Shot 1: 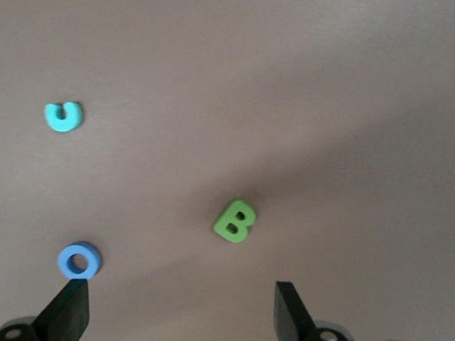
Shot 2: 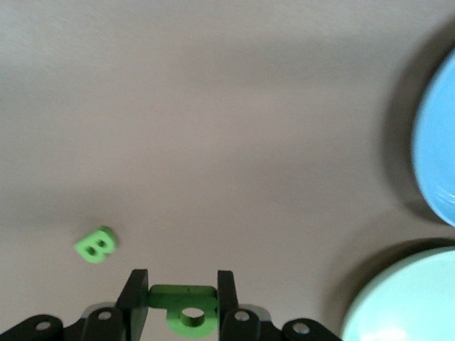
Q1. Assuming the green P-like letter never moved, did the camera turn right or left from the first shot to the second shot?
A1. right

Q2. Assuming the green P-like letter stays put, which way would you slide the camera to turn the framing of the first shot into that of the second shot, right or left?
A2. right

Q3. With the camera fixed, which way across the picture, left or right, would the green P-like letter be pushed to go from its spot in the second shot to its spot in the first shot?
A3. right

